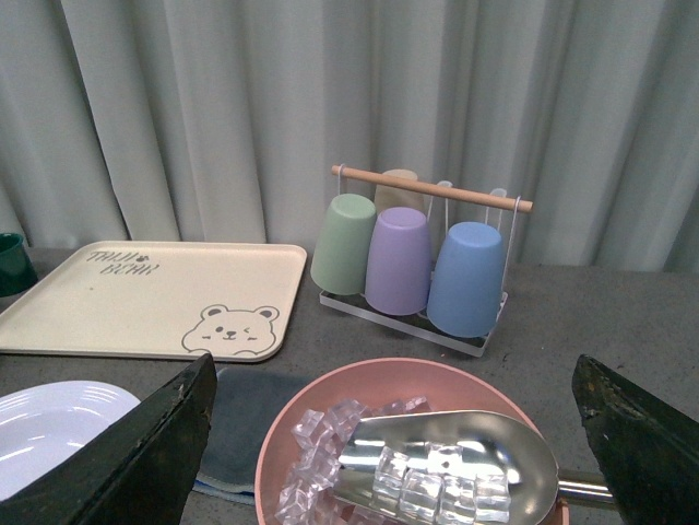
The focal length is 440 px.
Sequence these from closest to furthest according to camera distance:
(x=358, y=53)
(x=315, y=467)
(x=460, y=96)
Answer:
(x=315, y=467), (x=358, y=53), (x=460, y=96)

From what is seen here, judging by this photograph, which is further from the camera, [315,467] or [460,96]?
[460,96]

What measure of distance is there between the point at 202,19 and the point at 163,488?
58.6cm

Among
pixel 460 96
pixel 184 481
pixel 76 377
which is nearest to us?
pixel 184 481

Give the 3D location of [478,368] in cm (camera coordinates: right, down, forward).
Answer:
(14.8, 11.5, 49.9)

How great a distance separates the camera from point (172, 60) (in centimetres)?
58.3

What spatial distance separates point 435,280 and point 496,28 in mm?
356

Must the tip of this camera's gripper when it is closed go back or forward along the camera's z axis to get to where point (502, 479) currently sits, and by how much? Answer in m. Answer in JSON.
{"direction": "forward", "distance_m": 0.185}

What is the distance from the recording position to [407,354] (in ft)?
1.707

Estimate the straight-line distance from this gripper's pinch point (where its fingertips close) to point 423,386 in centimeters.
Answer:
28.7

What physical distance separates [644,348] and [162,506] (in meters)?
0.599

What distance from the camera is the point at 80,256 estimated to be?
0.719m

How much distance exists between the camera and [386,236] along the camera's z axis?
0.463 meters

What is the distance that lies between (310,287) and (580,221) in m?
0.431

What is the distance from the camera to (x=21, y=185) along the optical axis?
0.704 metres

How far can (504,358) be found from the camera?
51.3 cm

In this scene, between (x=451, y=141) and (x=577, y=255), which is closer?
(x=451, y=141)

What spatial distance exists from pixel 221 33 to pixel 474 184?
0.417 metres

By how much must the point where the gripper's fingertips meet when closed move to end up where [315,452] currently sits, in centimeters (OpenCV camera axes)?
(-3.4, 11.3, 21.8)

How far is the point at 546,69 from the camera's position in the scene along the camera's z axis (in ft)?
1.899

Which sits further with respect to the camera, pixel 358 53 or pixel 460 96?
pixel 460 96

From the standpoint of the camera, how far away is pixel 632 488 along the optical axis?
8.2 cm

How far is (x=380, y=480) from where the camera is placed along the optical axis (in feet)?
0.972

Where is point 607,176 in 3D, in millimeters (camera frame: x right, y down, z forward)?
(376, -133, 630)

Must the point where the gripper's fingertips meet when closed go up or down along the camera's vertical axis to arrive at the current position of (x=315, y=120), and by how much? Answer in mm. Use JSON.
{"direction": "up", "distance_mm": 226}

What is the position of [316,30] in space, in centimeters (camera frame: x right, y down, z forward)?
(-4.2, -29.5, 53.6)

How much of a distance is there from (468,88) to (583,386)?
0.600m
